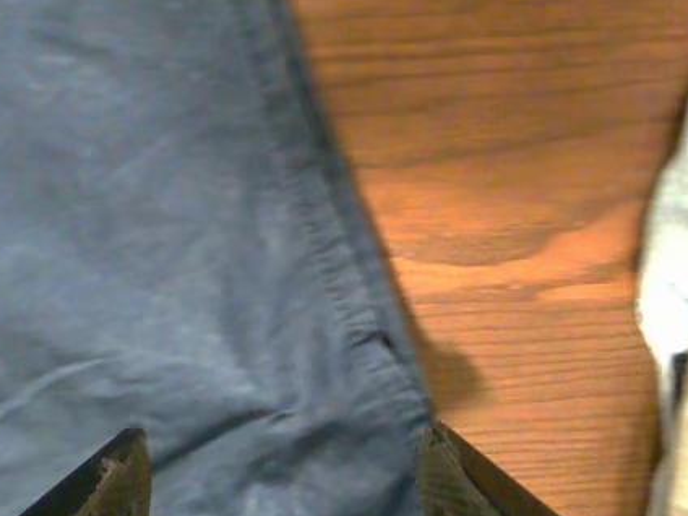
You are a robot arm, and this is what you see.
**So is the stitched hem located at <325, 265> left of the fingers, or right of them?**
right

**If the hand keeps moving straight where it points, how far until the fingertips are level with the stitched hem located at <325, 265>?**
about 4 inches

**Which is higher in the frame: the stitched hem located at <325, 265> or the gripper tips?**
the stitched hem located at <325, 265>

